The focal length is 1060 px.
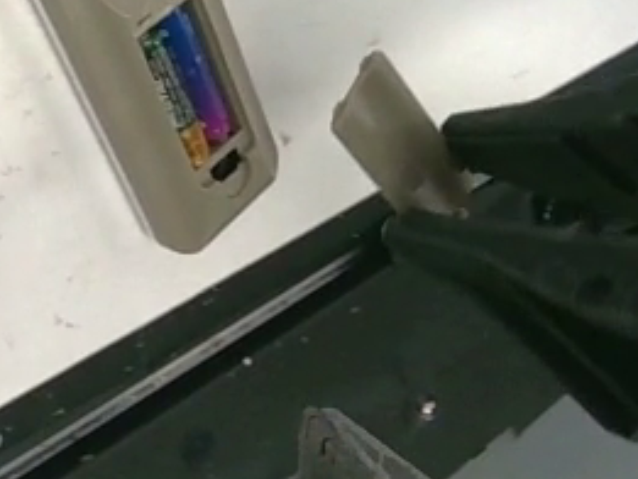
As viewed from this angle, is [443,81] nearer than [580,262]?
No

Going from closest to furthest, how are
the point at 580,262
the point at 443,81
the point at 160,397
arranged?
the point at 580,262, the point at 160,397, the point at 443,81

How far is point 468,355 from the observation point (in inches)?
19.08

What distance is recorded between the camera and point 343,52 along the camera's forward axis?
1.220ft

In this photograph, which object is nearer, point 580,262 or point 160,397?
point 580,262

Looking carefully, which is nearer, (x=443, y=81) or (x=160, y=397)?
(x=160, y=397)

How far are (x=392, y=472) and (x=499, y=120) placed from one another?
0.558 ft

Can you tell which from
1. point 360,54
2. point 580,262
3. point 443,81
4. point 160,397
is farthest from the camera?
point 443,81

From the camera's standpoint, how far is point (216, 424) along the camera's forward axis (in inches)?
14.78

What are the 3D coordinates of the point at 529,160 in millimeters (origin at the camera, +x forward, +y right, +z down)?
(274, 50, -19)

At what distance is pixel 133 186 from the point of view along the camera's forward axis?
11.92 inches

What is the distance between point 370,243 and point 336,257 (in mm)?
20

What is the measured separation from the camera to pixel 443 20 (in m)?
0.41

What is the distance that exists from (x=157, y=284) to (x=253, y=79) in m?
0.07

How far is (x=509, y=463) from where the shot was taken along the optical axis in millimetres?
550

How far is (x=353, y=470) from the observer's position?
11.5 cm

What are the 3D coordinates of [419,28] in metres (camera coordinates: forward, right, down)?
(0.400, 0.034, -0.076)

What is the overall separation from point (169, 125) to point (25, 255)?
0.06 m

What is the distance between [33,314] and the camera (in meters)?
0.30

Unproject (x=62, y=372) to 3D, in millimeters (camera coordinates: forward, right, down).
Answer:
(316, -79, 41)

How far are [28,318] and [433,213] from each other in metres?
0.12

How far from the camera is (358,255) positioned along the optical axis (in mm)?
415

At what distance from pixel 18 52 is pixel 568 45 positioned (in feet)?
0.91
